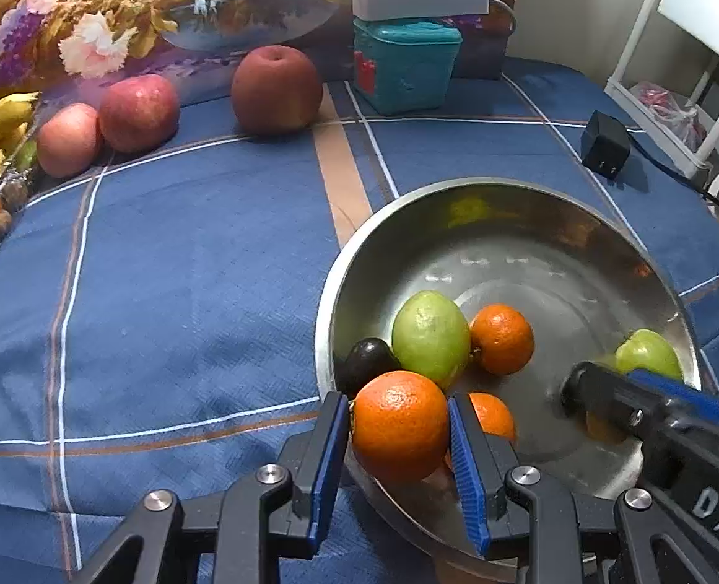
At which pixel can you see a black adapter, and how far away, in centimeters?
(605, 153), 28.1 centimeters

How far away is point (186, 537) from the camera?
2.47 inches

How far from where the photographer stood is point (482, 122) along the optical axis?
0.323 metres

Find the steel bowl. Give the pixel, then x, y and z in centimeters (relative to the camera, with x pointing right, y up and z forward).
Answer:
(486, 213), at (8.3, 5.2, 23.6)

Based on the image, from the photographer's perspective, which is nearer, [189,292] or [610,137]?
[189,292]

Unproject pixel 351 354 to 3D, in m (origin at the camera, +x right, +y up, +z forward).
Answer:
(-0.004, -0.028, 0.167)

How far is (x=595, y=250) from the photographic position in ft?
0.743

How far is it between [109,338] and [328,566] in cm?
17.6

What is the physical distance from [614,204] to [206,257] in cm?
33.2

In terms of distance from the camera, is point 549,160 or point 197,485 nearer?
point 197,485

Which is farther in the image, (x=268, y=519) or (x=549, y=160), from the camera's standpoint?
(x=549, y=160)

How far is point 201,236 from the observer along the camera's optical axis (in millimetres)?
234

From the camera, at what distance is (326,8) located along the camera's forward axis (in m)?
0.289

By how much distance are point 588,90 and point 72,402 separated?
0.650 metres

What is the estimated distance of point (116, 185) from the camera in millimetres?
261

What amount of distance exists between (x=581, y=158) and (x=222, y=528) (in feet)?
1.276

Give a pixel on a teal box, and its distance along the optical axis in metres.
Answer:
(405, 65), 0.275 metres

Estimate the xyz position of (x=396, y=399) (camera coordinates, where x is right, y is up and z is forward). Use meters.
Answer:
(0.010, -0.031, 0.106)

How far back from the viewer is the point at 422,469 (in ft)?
0.340

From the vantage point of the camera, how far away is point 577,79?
42.6 cm
